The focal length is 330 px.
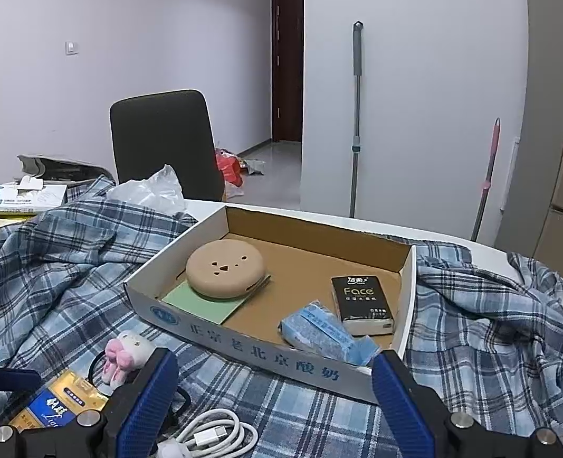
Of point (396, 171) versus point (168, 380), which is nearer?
point (168, 380)

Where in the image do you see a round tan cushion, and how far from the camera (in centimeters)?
(225, 268), 32.5 centimeters

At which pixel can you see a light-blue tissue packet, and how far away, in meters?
(321, 333), 0.242 meters

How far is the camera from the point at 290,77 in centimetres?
385.0

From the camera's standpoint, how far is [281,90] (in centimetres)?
397.8

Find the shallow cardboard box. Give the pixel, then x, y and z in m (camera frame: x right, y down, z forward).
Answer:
[258, 354], at (-0.017, 0.094, 0.231)

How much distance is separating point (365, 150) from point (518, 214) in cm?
70.0

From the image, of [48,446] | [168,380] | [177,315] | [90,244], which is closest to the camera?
[48,446]

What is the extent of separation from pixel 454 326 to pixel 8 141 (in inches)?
73.01

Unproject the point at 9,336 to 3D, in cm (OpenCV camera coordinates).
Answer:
(-27.8, 9.9, 22.9)

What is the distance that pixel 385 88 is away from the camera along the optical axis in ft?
3.982

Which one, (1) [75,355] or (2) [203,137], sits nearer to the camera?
(1) [75,355]

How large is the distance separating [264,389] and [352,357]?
0.071 metres

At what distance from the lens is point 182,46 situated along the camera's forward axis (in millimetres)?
2275

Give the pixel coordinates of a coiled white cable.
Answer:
(205, 438)

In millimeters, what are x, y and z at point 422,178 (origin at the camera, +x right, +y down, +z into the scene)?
(610, -231, 1305)

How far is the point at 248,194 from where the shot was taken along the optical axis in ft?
8.785

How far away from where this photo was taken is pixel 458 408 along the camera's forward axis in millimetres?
189

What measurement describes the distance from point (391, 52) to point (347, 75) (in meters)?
0.220

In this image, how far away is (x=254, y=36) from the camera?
10.835ft

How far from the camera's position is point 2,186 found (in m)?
0.438
